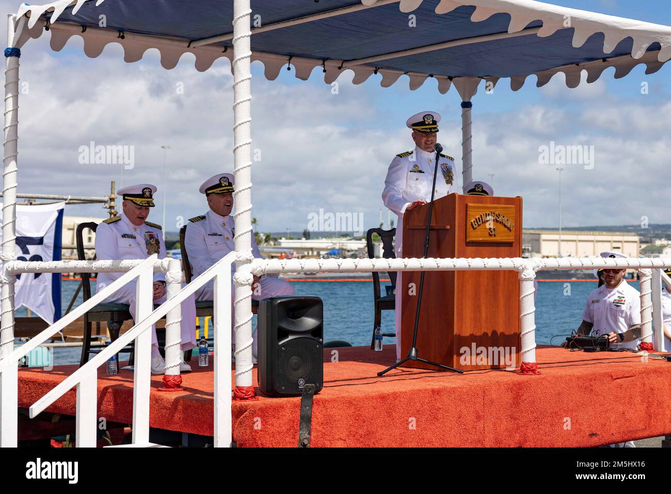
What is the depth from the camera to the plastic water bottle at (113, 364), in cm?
578.9
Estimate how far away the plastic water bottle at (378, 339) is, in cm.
749.2
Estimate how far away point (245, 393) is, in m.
4.348
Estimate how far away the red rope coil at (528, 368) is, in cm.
534.4
